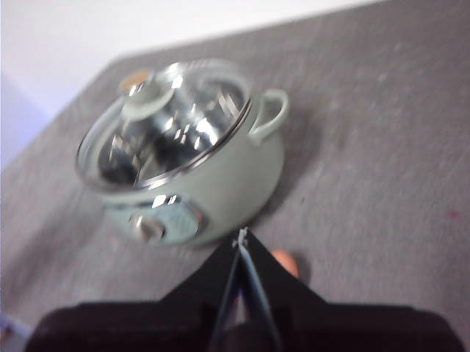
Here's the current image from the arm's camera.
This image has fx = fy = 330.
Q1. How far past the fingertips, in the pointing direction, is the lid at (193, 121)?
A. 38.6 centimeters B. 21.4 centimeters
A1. A.

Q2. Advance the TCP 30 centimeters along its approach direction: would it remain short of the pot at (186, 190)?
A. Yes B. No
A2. B.

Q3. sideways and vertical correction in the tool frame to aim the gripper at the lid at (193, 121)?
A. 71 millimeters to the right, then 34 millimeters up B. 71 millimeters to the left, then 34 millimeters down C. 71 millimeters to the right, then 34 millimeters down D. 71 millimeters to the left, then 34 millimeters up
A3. B.

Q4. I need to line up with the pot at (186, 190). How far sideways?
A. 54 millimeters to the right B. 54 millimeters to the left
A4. B.

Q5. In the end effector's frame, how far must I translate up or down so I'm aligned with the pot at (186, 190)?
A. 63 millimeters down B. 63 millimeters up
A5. A.

